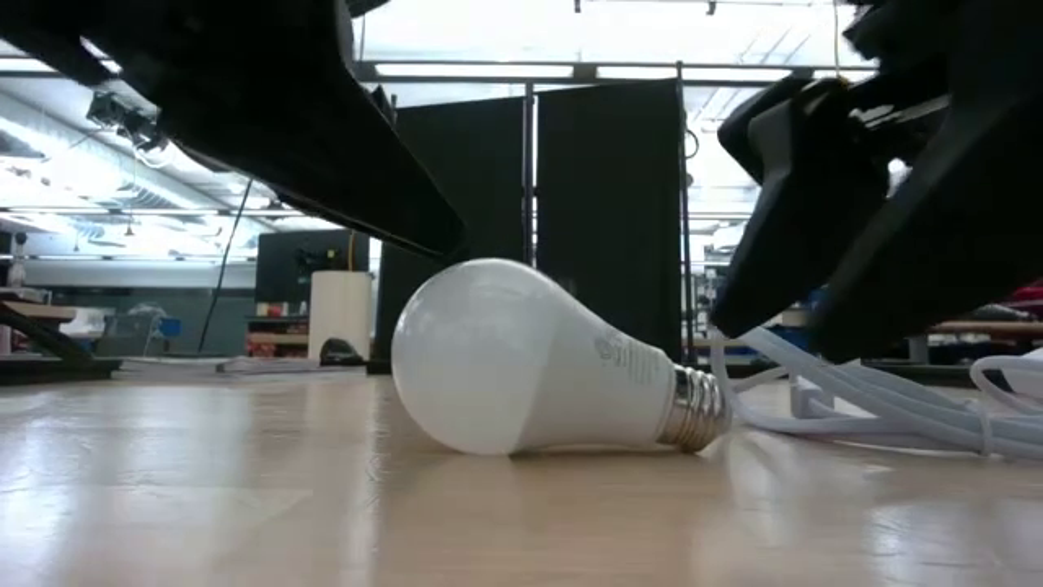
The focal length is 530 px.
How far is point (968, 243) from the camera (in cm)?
10.8
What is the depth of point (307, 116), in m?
0.149
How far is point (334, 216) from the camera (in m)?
0.203
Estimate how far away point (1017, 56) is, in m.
0.099
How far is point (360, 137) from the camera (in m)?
0.150
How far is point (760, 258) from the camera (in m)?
0.166
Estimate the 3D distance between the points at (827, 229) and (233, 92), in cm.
17.8
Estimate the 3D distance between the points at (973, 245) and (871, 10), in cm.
10.1
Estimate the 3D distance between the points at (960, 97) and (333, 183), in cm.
14.9
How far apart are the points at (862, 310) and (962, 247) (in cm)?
2.2
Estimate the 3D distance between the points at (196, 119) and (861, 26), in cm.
19.0
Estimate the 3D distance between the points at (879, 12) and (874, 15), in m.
0.002
